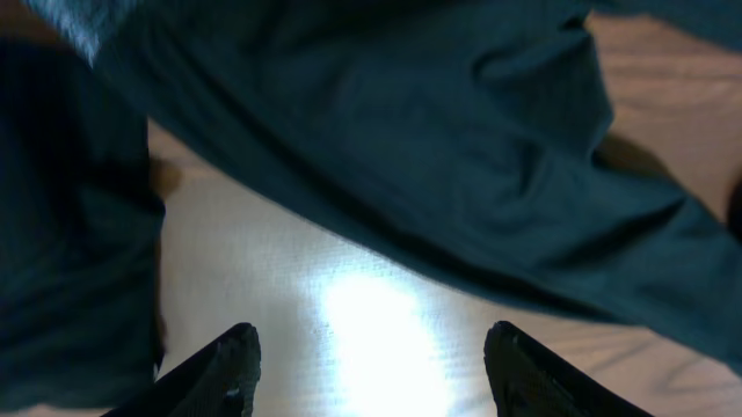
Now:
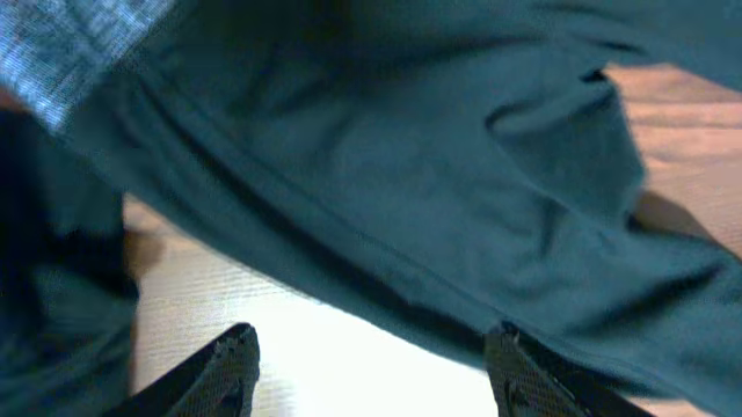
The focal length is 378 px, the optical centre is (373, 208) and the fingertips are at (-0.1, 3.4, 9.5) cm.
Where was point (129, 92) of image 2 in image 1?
[151, 30]
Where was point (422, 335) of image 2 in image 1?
[418, 261]
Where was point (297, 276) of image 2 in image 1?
[303, 205]
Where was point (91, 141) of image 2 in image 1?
[120, 74]
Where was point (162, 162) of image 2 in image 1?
[182, 95]
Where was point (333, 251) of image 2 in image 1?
[335, 184]
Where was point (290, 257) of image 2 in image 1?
[296, 188]
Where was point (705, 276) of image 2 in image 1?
[666, 213]
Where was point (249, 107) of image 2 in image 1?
[259, 46]
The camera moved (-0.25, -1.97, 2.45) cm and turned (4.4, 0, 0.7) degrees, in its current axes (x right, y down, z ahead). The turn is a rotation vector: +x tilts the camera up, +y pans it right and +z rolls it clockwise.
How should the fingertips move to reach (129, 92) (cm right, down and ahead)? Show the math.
In image 1: (151, 30)
Lens distortion: small
Without the rotation = (151, 30) rotated by (-4.4, 0, -0.7) degrees = (156, 67)
Disparity in x = 156 - 129 = 27 px
Pixels from centre = 156 - 373 = -217 px
Depth = (focal length * move right - pixels from centre * move ahead) / disparity = (378 * (-0.25) - (-217) * 2.45) / 27 = (-94.5 - (-531.65)) / 27 = 437.15 / 27 = 16.2 cm
Right of the camera ~ -10.6 cm
Down from the camera ~ -5.1 cm
Offset = (right, down, depth) - fingertips = (-10.6, -5.1, 16.2) - (-0.1, 3.4, 9.5) = (-10.5, -8.5, 6.7) cm
Would closing now pinch that exact spot? no
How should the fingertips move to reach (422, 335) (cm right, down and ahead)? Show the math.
In image 1: (418, 261)
Lens distortion: small
Without the rotation = (418, 261) rotated by (-4.4, 0, -0.7) degrees = (419, 290)
Disparity in y = 290 - 335 = -45 px
Pixels from centre = 290 - 208 = 82 px
Depth = (focal length * move down - pixels from centre * move ahead) / disparity = (378 * (-1.97) - 82 * 2.45) / (-45) = (-744.66 - 200.9) / (-45) = -945.56 / (-45) = 21.0 cm
Right of the camera = (x - centre x) * depth / focal length = (422 - 373) * 21.0 / 378 = 2.7 cm
Down from the camera = (y - centre y) * depth / focal length = (335 - 208) * 21.0 / 378 = 7.1 cm
Offset = (right, down, depth) - fingertips = (2.7, 7.1, 21.0) - (-0.1, 3.4, 9.5) = (2.8, 3.7, 11.5) cm
Would closing now pinch that exact spot? no
